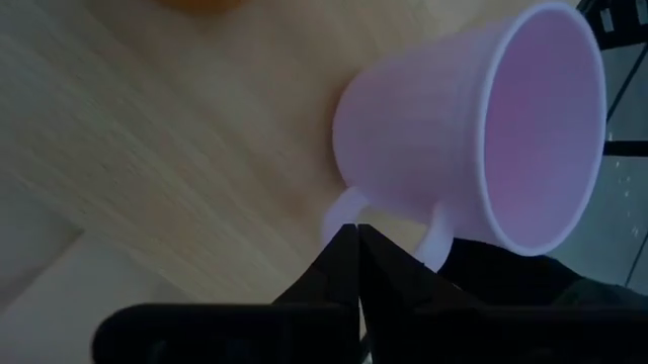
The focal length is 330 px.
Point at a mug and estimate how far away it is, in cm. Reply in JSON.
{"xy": [469, 122], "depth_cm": 10.2}
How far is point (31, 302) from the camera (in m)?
0.153
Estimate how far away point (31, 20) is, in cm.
11.4
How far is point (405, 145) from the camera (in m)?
0.131
